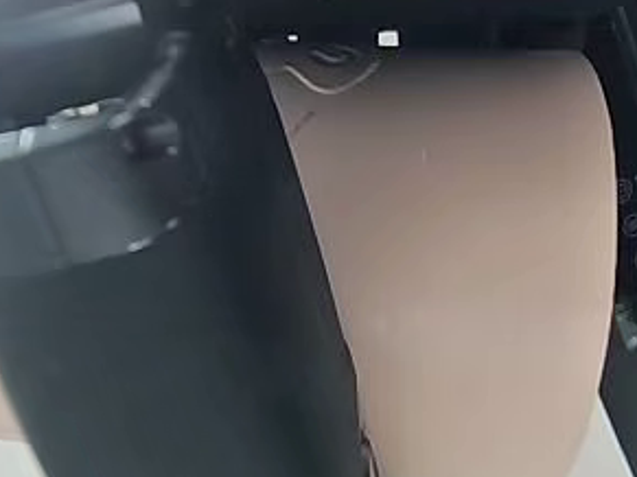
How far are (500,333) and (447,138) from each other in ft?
0.090

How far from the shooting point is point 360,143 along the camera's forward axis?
0.294ft

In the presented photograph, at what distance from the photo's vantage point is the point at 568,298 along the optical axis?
92 millimetres

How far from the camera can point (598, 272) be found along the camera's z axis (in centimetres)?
9.2

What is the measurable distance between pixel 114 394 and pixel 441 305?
4.2 cm

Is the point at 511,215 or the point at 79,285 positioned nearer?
the point at 79,285

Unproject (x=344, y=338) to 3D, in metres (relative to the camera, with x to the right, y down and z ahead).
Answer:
(0.003, 0.013, 0.085)

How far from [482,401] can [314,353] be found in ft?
0.110

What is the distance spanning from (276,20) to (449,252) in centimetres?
3.7

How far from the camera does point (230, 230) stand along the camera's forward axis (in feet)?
0.201

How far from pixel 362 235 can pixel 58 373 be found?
4.0 cm

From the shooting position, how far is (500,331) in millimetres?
89

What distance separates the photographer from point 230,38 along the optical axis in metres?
0.061

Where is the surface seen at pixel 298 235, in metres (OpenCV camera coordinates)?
(-0.002, 0.000, 0.069)

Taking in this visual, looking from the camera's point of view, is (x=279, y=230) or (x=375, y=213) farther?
(x=375, y=213)

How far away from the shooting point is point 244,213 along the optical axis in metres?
0.062

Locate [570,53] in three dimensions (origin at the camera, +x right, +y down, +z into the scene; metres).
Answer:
(0.037, -0.028, 0.095)

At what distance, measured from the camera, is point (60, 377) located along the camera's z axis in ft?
0.206

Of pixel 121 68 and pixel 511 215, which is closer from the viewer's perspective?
pixel 121 68

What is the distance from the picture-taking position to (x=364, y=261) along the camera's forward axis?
0.281ft
